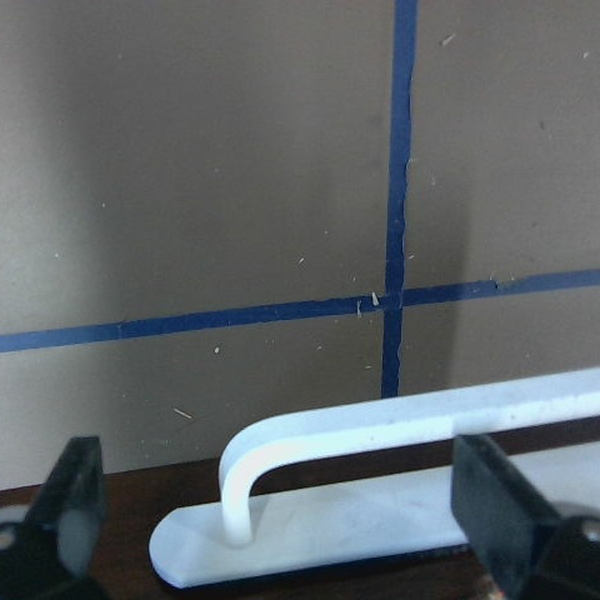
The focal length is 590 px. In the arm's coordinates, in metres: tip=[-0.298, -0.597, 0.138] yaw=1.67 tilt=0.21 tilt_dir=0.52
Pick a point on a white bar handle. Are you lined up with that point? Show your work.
White bar handle: pixel (425, 418)
Where the gripper would land: (277, 440)
Error right in the picture ~ 0.040 m
Error up in the picture ~ 0.007 m
Picture right, in the arm's axes = (cos(yaw), sin(yaw)) = (cos(1.67), sin(1.67)) = (-0.099, 0.995)
Picture up, in the arm's axes = (-sin(yaw), cos(yaw)) = (-0.995, -0.099)
Move = error right * picture right + error up * picture up = 0.040 * (-0.099, 0.995) + 0.007 * (-0.995, -0.099) = (-0.011, 0.039) m
Goal = tip + move = (-0.298, -0.597) + (-0.011, 0.039) = (-0.309, -0.558) m
Length of the move = sqrt((-0.011)**2 + 0.039**2) = 0.041 m
Lined up (within 0.02 m)? 0.041 >= 0.02, so no
